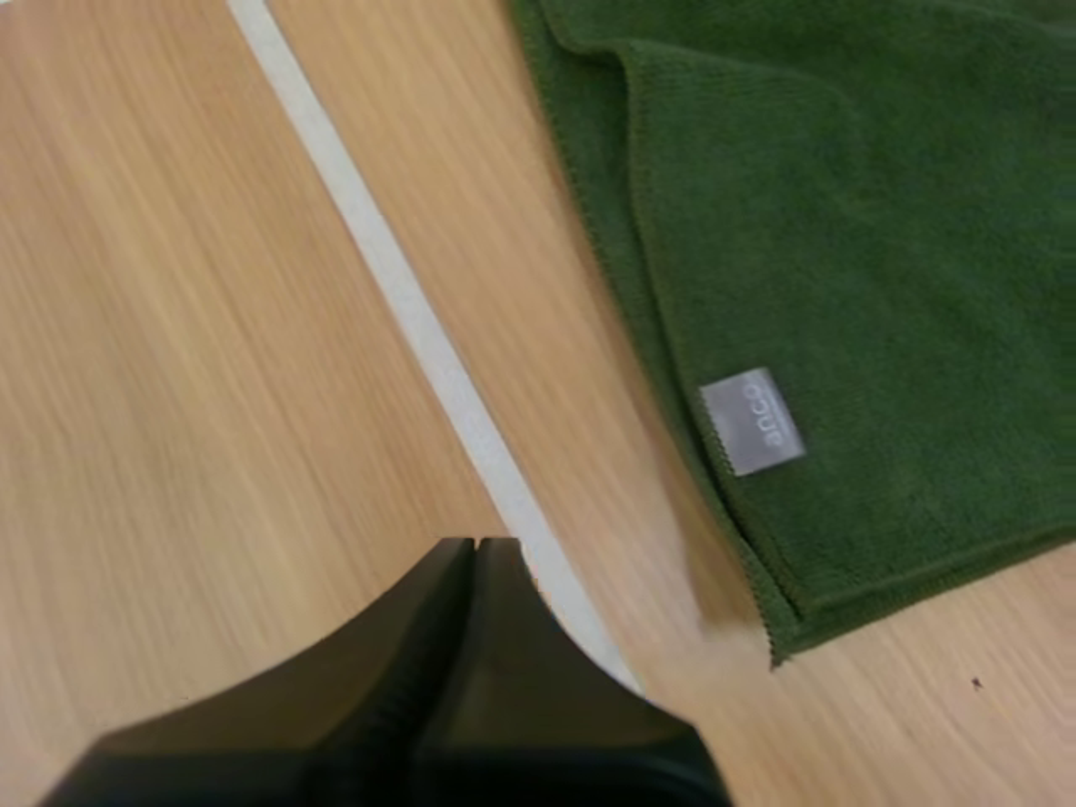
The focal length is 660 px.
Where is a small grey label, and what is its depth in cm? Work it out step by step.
Location: (752, 422)
Edge pixels: (732, 375), (771, 466)
Size in pixels = √((771 − 732)² + (466 − 375)²) = 99 px
Physical size ≈ 3.2 cm
Distance from the camera = focal length × physical size ÷ size in pixels = 660 × 3.2 ÷ 99 = 21.3 cm
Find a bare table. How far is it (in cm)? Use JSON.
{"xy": [167, 337], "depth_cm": 20.9}
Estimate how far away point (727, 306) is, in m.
0.222
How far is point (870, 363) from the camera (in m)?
0.225
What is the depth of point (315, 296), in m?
0.216
